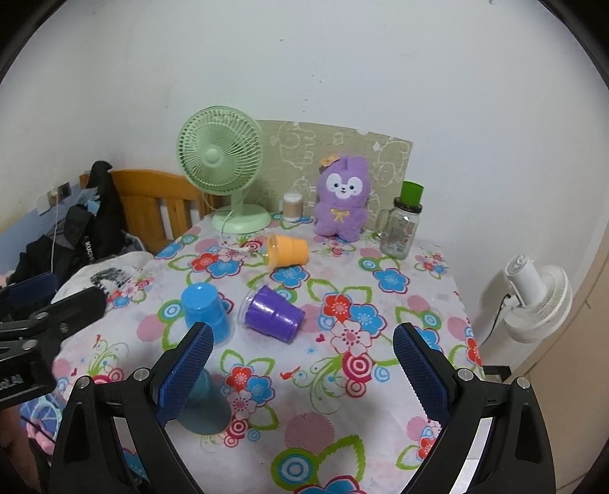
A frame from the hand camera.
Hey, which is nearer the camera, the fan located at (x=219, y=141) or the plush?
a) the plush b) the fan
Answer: b
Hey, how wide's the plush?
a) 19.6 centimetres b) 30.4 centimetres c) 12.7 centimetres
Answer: c
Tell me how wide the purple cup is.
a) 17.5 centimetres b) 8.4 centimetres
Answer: b
